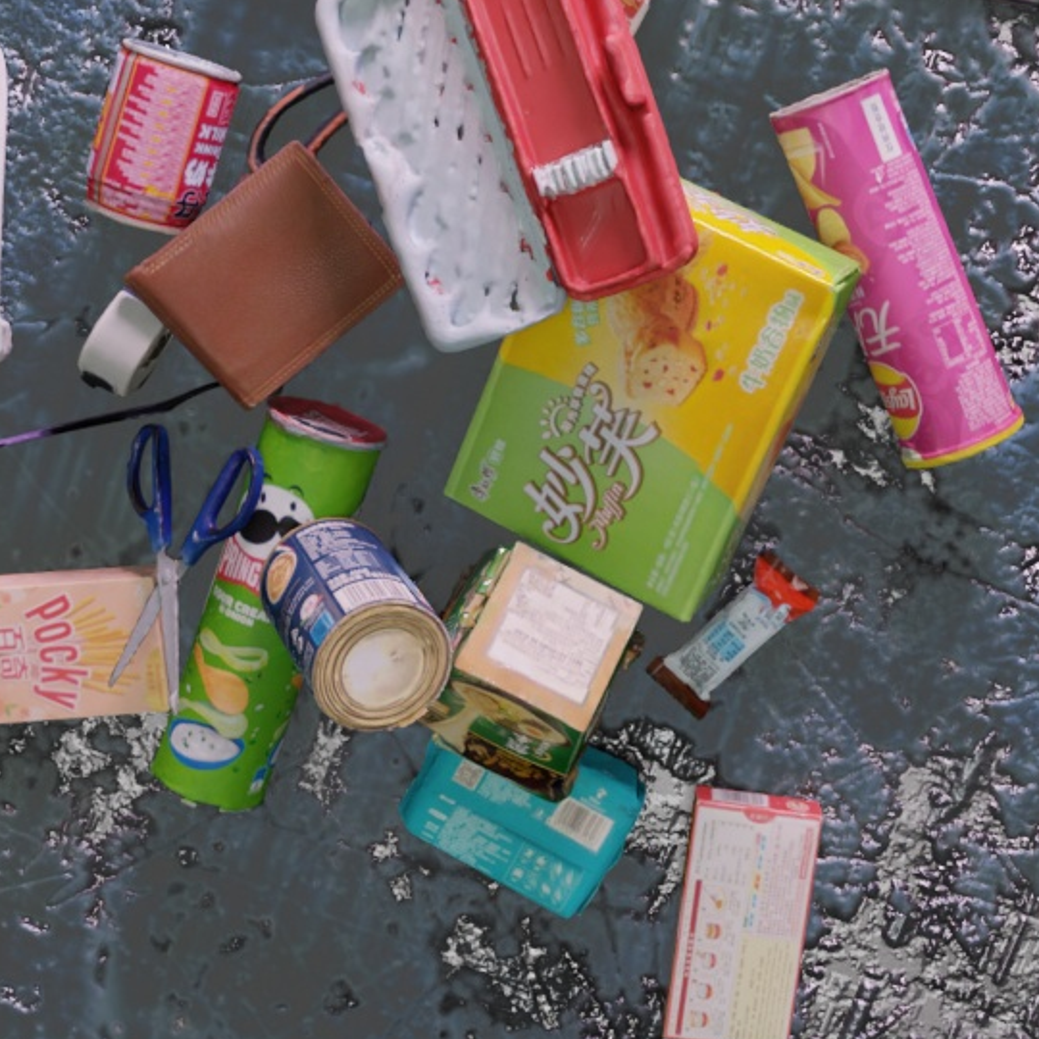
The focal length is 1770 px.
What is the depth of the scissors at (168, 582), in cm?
99.3
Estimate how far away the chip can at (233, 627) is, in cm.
101.3
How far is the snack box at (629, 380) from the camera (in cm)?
95.6
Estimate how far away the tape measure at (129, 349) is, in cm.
98.9
